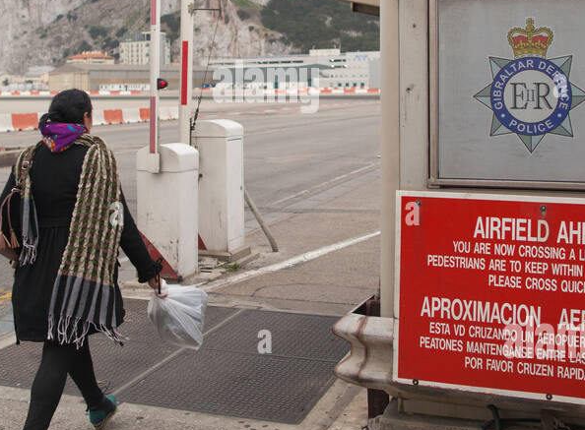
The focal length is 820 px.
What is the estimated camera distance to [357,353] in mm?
4138

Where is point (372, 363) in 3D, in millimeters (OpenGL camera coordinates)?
(391, -722, -4113)

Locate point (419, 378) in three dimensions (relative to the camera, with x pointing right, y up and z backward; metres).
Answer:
(0.60, -0.77, -3.98)

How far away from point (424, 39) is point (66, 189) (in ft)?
6.07

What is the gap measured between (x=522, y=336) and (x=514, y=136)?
2.97ft

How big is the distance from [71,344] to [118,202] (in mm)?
712

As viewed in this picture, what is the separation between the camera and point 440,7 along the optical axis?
379cm

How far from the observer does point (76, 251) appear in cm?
383

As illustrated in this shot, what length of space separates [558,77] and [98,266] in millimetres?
2308

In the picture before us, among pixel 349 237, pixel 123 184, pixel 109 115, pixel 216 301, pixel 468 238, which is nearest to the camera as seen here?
pixel 468 238

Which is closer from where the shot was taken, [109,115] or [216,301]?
[216,301]

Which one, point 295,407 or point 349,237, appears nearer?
point 295,407

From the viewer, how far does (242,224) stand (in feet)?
27.8

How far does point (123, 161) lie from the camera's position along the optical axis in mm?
18015

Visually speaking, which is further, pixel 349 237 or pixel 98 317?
pixel 349 237

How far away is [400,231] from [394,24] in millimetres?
1000

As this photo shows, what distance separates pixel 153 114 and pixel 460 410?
419 cm

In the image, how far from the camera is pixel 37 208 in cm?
388

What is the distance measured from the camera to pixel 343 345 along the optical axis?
5851mm

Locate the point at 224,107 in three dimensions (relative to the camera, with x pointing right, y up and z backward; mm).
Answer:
(-4417, 6925, -52012)

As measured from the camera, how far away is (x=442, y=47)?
12.5 ft

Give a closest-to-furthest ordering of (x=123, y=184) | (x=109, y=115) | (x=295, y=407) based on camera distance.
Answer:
(x=295, y=407) < (x=123, y=184) < (x=109, y=115)

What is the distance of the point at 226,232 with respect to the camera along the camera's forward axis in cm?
824
